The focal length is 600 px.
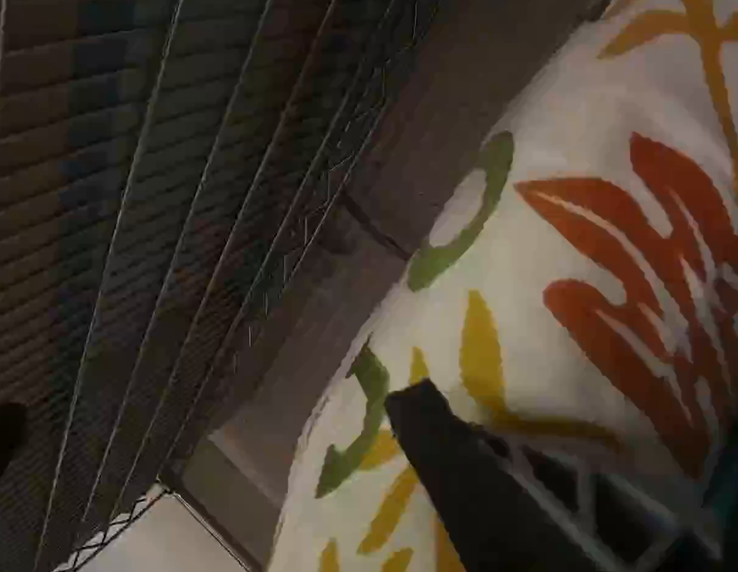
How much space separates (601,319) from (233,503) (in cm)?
100.3

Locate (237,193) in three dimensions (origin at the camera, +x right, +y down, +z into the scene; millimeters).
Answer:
(-96, -72, 450)

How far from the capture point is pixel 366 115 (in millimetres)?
581

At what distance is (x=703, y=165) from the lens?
0.476 ft

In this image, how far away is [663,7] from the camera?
0.15m

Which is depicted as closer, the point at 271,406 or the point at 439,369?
the point at 439,369

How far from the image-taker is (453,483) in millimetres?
101

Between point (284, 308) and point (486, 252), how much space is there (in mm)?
738

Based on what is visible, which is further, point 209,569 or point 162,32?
point 209,569

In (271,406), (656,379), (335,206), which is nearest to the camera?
(656,379)

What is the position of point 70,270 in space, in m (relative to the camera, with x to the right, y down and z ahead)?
(-0.167, -0.008, 0.315)

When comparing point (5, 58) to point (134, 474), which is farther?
point (134, 474)

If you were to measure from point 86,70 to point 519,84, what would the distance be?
1.457 ft

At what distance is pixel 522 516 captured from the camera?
8.6 centimetres

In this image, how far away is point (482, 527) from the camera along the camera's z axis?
0.09 meters

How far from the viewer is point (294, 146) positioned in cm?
48.1

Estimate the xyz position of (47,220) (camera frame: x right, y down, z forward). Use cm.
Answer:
(-15.5, -3.2, 26.6)

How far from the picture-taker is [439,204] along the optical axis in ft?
2.34

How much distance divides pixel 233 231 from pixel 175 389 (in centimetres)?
25.8

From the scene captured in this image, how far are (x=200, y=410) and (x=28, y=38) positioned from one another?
27.36 inches

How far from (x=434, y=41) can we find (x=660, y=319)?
510 millimetres

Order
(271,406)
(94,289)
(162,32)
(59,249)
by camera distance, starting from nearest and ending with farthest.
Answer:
1. (162,32)
2. (59,249)
3. (94,289)
4. (271,406)

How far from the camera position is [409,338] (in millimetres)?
166
